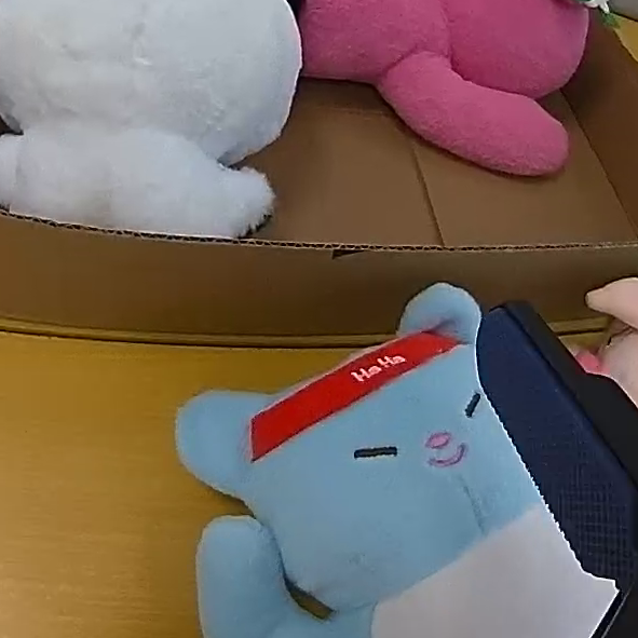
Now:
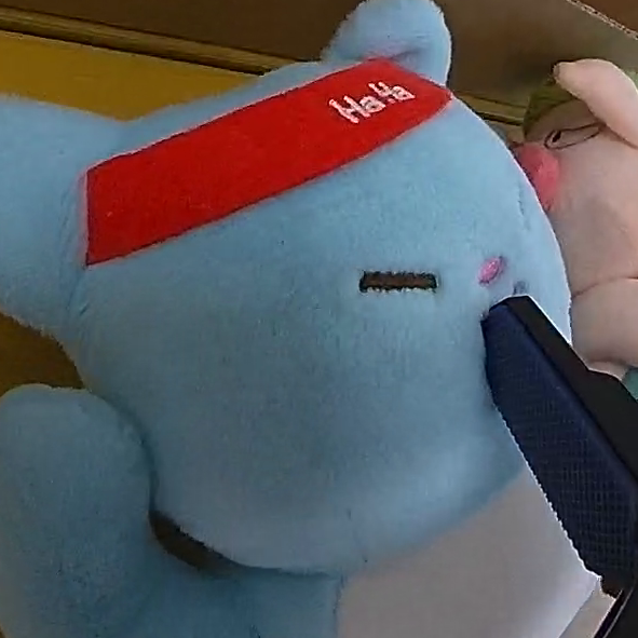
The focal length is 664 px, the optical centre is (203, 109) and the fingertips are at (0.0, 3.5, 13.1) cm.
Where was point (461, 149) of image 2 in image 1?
[428, 382]
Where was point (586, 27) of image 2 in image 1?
[624, 255]
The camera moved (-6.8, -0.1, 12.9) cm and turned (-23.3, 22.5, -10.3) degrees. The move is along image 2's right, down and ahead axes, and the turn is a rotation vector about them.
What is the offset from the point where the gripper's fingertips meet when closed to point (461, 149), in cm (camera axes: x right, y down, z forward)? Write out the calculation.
Same point in image 1: (428, 382)
Lens distortion: significant, but it mostly cancels in the depth
Corrected for the turn = (428, 382) rotated by (23.3, -22.5, 10.3) degrees = (128, 100)
Disparity in x = 128 - 461 = -333 px
Pixels from centre = 128 - 203 = -75 px
Depth = (focal length × move right - pixels from centre × move ahead) / disparity = (664 × (-6.8) - (-75) × 12.9) / (-333) = (-4515.2 - (-967.5)) / (-333) = -3547.7 / (-333) = 10.7 cm
Right of the camera ≈ 4.4 cm
Down from the camera ≈ 0.7 cm
Offset = (right, down, depth) - fingertips = (4.4, 0.7, 10.7) - (0.0, 3.5, 13.1) = (4.4, -2.8, -2.4) cm
Between the fingers? no
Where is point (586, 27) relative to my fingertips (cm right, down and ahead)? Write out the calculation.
Same point in image 1: (624, 255)
Lens distortion: significant, but it mostly cancels in the depth
Corrected for the turn = (624, 255) rotated by (23.3, -22.5, 10.3) degrees = (309, 19)
Disparity in x = 309 - 586 = -277 px
Pixels from centre = 309 - 203 = 106 px
Depth = (focal length × move right - pixels from centre × move ahead) / disparity = (664 × (-6.8) - 106 × 12.9) / (-277) = (-4515.2 - 1367.4) / (-277) = -5882.6 / (-277) = 21.2 cm
Right of the camera ≈ 13.9 cm
Down from the camera ≈ -3.0 cm
Offset = (right, down, depth) - fingertips = (13.9, -3.0, 21.2) - (0.0, 3.5, 13.1) = (13.9, -6.5, 8.1) cm
Between the fingers? no
